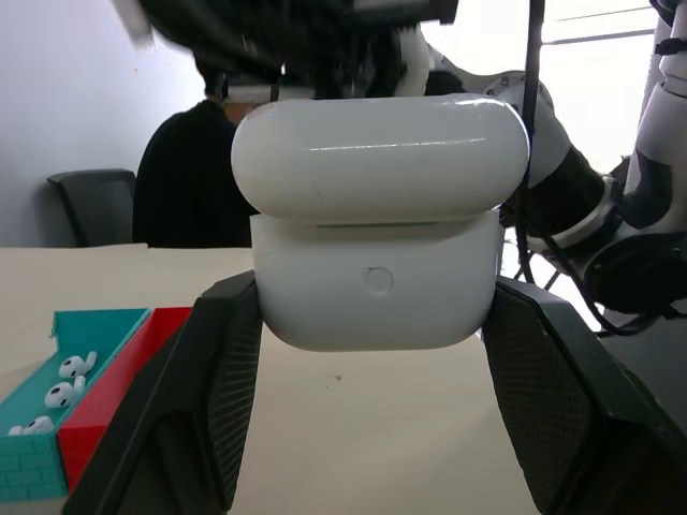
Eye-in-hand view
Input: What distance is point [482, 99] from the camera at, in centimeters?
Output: 7.5 cm
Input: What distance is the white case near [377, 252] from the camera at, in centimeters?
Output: 8.2 cm
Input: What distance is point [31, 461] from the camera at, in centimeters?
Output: 20.7 cm
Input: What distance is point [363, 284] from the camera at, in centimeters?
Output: 8.3 cm
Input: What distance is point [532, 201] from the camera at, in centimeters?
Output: 27.2 cm
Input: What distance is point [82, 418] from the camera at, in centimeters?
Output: 22.2 cm
